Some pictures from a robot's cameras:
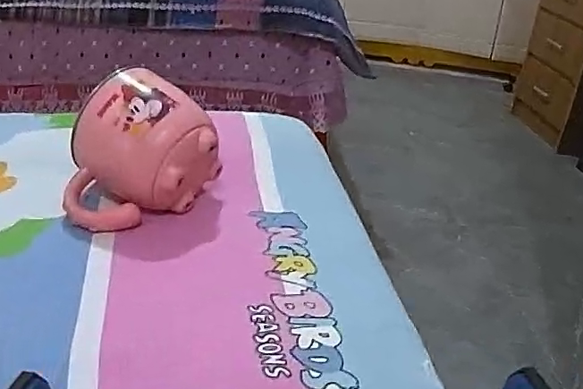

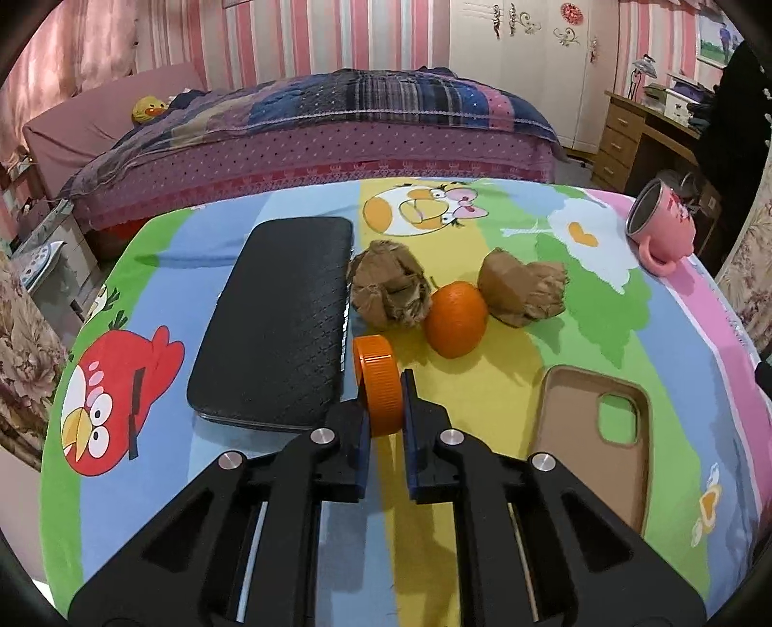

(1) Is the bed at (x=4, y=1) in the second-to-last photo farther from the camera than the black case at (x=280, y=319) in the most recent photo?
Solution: yes
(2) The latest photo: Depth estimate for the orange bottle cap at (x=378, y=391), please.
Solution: ~3.6 inches
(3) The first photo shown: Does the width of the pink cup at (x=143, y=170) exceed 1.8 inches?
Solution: yes
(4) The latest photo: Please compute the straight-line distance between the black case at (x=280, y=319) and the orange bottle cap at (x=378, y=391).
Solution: ~3.3 inches
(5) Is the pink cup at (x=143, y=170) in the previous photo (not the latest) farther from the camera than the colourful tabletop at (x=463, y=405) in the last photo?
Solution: yes
